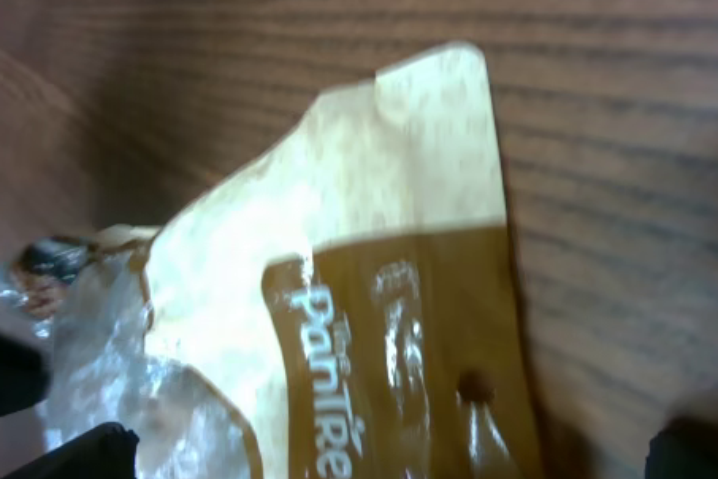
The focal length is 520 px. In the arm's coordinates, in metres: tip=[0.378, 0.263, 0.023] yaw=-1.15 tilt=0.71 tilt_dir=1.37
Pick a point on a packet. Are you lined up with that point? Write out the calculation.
Packet: at (287, 337)
Going straight down, the gripper lands at: (461, 421)
Offset right in the picture ~ -0.046 m
Offset up in the picture ~ 0.015 m
Picture right, in the arm's axes = (cos(yaw), sin(yaw)) = (cos(-1.15), sin(-1.15)) = (0.408, -0.913)
Picture up, in the arm's axes = (-sin(yaw), cos(yaw)) = (0.913, 0.408)
Move = offset right * picture right + offset up * picture up = -0.046 * (0.408, -0.913) + 0.015 * (0.913, 0.408) = (-0.005, 0.048) m
New position = tip + move = (0.378, 0.263) + (-0.005, 0.048) = (0.373, 0.311) m
Length of the move = sqrt((-0.005)**2 + 0.048**2) = 0.048 m
Lined up (within 0.02 m)? 0.048 >= 0.02, so no
